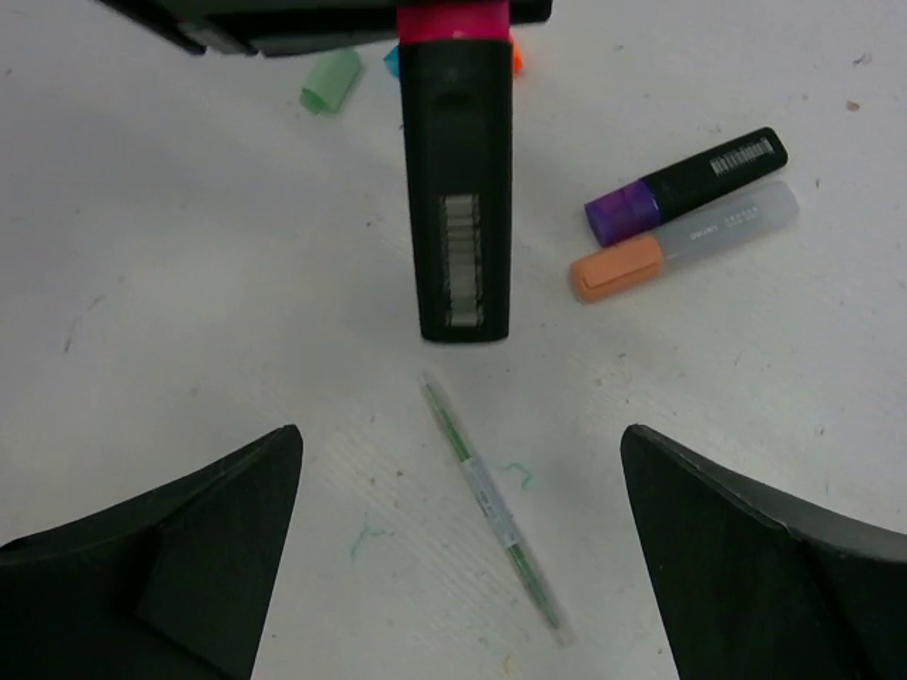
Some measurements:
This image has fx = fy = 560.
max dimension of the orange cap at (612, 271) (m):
0.047
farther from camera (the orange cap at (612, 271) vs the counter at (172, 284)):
counter
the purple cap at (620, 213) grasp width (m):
0.035
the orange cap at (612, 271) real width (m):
0.023
